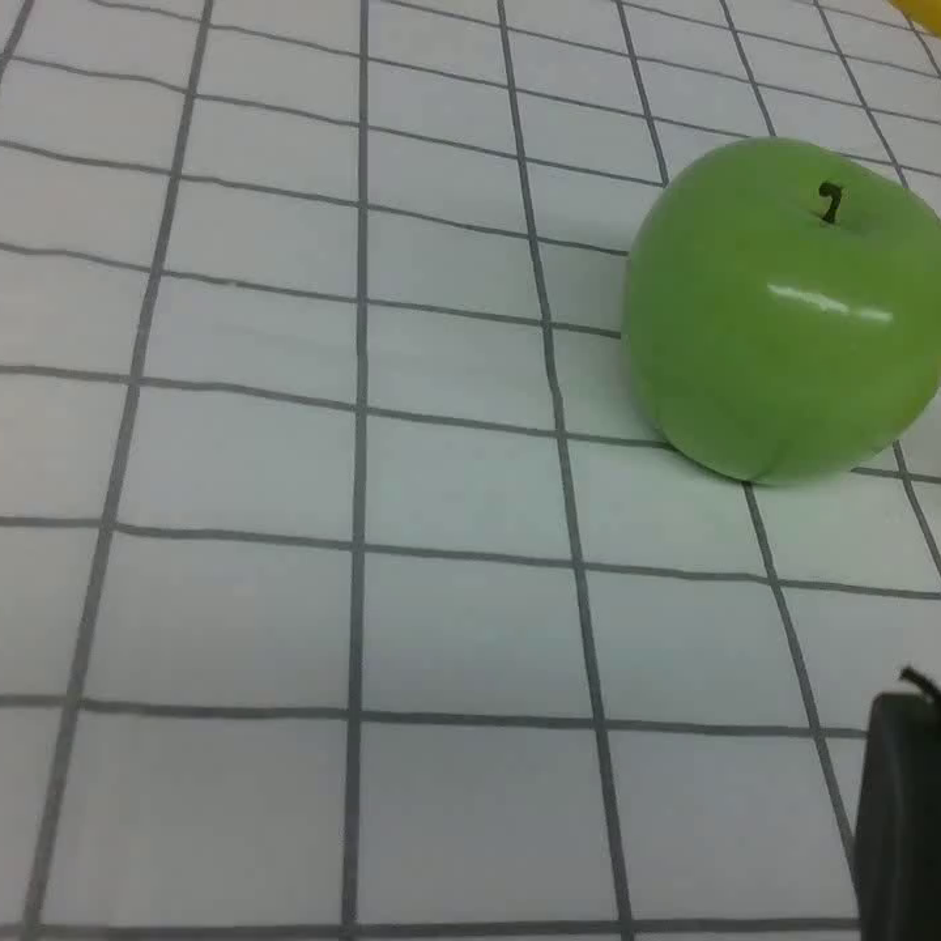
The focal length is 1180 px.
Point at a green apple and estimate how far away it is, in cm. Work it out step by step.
Pixel: (790, 279)
Endpoints: (709, 466), (860, 166)
Span in pixels = sqrt((860 - 709)^2 + (466 - 166)^2) = 336 px
Physical span: about 7.7 cm
Distance = focal length * physical span / span in pixels = 1180 * 7.7 / 336 = 27.0 cm
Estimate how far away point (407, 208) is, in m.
0.32
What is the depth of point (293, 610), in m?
0.23
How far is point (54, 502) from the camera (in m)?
0.23
